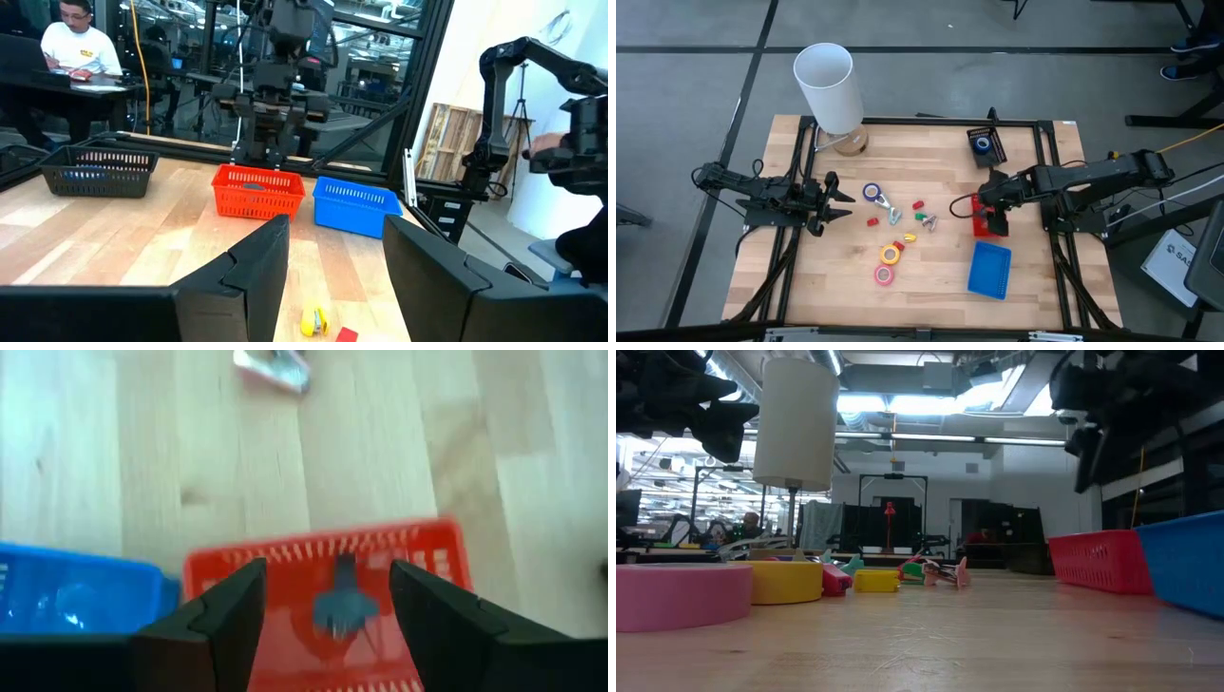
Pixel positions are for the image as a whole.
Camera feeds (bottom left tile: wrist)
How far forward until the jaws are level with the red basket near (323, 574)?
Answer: 9.6 centimetres.
